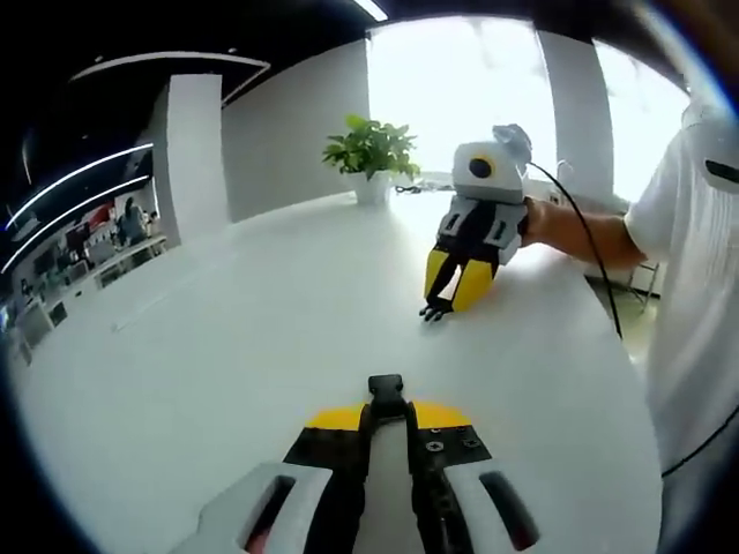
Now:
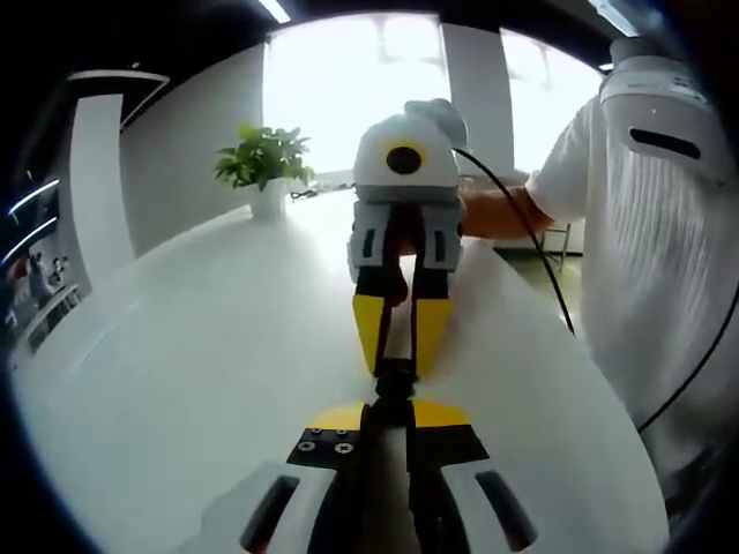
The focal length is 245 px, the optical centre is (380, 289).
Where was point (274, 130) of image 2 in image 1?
[382, 125]
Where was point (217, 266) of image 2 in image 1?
[320, 238]
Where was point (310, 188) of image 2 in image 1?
[414, 185]
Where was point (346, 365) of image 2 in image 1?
[424, 330]
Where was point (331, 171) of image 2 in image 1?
[436, 171]
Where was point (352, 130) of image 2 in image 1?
[458, 134]
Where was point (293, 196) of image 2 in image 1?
[398, 190]
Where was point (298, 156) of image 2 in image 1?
[405, 152]
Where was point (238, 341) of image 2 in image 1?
[333, 297]
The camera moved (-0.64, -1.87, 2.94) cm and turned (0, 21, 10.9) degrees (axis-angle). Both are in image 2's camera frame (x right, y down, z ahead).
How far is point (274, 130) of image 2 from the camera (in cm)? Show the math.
In image 1: (382, 125)
Lens distortion: too large to triangulate
Depth by eye ~ 71.4 cm
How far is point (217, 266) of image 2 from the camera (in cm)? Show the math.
In image 1: (320, 238)
Lens distortion: too large to triangulate
Depth by eye ~ 34.9 cm
